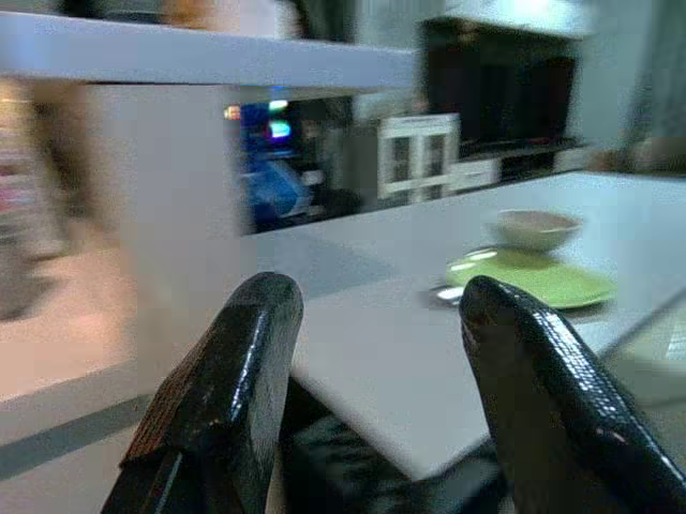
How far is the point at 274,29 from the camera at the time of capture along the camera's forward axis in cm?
38.2

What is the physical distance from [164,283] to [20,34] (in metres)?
0.161

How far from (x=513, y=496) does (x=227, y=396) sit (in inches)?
2.12

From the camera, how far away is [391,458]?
35.0 cm

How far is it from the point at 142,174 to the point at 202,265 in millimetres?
75

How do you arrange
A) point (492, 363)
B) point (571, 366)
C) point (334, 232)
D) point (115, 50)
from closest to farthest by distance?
point (571, 366) < point (492, 363) < point (115, 50) < point (334, 232)

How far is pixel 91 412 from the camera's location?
293 millimetres

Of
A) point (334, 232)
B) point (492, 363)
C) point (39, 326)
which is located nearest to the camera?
point (492, 363)

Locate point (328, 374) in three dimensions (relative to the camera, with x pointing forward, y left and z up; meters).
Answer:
(0.453, 0.018, -0.120)

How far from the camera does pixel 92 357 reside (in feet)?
1.031

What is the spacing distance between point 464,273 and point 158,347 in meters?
0.494

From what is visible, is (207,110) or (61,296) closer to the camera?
(207,110)

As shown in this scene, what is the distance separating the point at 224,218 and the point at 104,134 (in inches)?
3.65

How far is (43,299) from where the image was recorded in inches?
16.15

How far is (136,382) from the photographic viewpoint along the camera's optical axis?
12.08 inches

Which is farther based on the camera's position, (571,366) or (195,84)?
(195,84)

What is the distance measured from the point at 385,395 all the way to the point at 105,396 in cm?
23.9

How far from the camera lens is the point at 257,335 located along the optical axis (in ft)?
0.236

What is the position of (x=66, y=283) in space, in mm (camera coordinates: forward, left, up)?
(460, 296, -25)

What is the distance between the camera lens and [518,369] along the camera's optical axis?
7.4cm

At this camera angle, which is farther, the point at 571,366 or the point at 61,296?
the point at 61,296

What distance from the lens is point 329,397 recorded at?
16.61 inches

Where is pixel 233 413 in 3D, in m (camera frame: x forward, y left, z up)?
(0.060, 0.016, -0.021)
